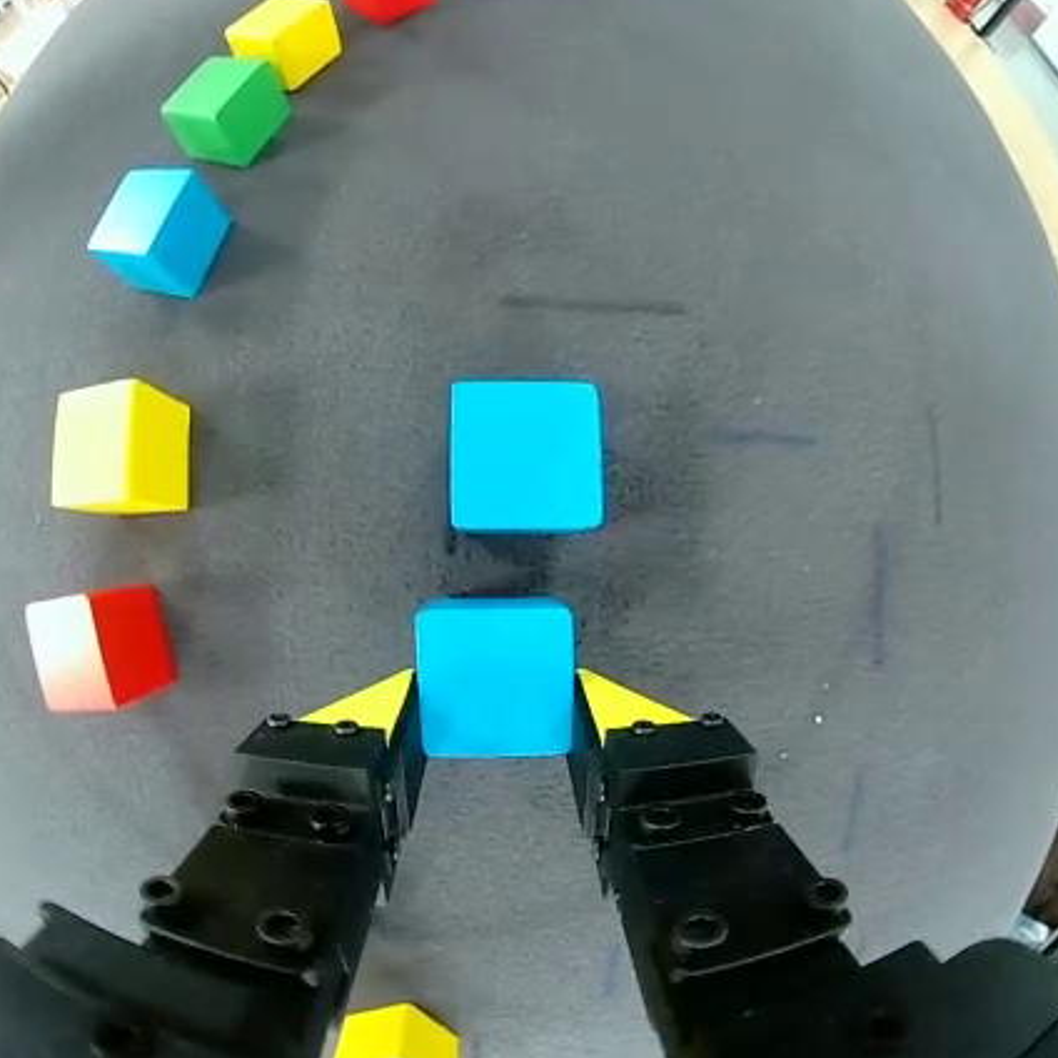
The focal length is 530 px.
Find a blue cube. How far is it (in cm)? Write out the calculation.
Position in the image: (495, 660)
Endpoints: (417, 678), (572, 678)
Span in the image = 572 − 417 = 155 px
Actual span ≈ 2.8 cm
Distance from the camera = focal length × actual span / span in the image = 530 × 2.8 / 155 = 9.6 cm
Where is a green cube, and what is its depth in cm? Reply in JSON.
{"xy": [225, 111], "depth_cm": 11.6}
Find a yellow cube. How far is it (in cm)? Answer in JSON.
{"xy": [118, 465], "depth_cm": 9.8}
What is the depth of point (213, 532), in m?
0.126
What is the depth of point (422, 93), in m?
0.145
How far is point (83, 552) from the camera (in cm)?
12.3
